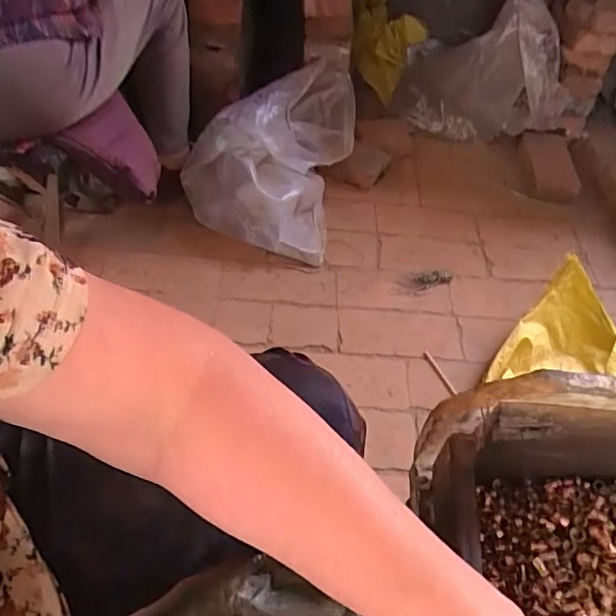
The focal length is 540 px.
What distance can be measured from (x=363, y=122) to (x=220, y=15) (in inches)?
20.47

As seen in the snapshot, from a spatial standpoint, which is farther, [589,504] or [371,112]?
[371,112]

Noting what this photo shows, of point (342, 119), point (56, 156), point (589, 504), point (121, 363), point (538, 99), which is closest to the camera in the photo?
point (121, 363)

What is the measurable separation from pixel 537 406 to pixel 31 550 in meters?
0.33

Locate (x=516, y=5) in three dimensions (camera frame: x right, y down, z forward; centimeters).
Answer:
(44.6, -64.6, 116.2)

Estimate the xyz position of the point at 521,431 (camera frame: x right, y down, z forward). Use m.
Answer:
(0.135, 0.078, 0.338)

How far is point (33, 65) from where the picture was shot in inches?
25.78

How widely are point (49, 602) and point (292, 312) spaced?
703 millimetres

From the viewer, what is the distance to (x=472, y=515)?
345 millimetres

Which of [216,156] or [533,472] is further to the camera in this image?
[216,156]

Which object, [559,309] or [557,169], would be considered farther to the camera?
[557,169]

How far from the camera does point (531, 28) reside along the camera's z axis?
1198 millimetres

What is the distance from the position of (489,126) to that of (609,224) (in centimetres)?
37.7

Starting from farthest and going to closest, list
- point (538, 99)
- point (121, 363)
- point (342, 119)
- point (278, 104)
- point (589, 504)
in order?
point (538, 99)
point (342, 119)
point (278, 104)
point (589, 504)
point (121, 363)

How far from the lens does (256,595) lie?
49.6 cm

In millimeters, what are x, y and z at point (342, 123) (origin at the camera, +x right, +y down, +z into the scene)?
(75, -397, 1172)

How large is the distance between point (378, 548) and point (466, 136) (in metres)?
1.31

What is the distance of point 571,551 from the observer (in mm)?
341

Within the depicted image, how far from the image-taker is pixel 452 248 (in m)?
1.19

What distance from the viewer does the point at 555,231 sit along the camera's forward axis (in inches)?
49.27

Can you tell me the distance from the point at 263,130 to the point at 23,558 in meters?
0.83

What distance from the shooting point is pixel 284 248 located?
3.504 feet

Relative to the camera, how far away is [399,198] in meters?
1.26
